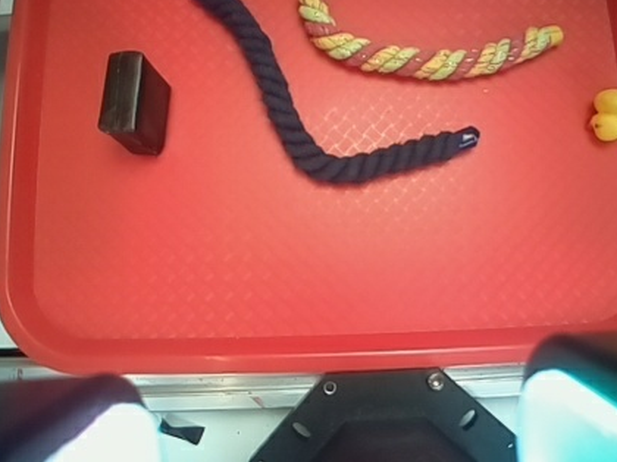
The camera is separated from the spot at pixel (259,426) by 30.1 centimetres.
The distance between the lens and the spot at pixel (509,148) is 30.4 centimetres.
Seen from the camera, the spot at pixel (224,28) lies at a depth of 32.1 centimetres.
The spot at pixel (187,352) is at a depth of 29.5 centimetres.
The estimated depth of the spot at pixel (337,113) from the camera is 31.2 centimetres.
Measured from the camera, the spot at pixel (240,348) is 29.6 centimetres away.
The spot at pixel (74,228) has a depth from the camera of 31.5 centimetres.
The 3D distance between the spot at pixel (337,113) and the spot at pixel (259,426) comes to 20.2 centimetres.
